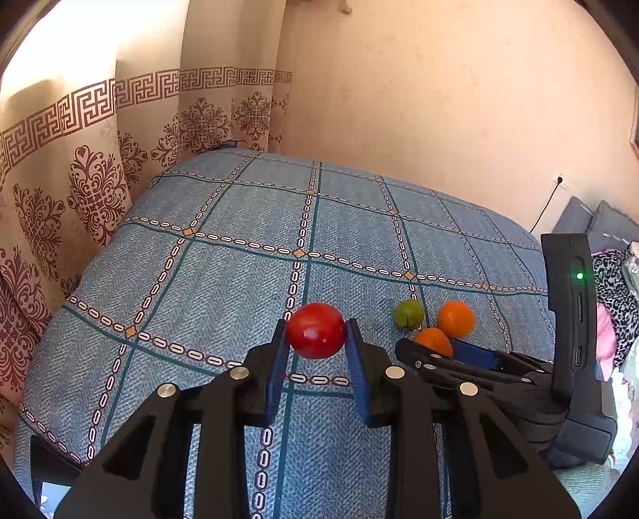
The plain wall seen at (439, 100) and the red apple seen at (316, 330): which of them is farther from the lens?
The plain wall.
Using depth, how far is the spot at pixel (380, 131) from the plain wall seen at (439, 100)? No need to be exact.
~31 cm.
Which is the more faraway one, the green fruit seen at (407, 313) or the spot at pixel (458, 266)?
The spot at pixel (458, 266).
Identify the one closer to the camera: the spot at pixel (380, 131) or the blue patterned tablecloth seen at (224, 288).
The blue patterned tablecloth seen at (224, 288).
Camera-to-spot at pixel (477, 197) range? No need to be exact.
~103 cm.
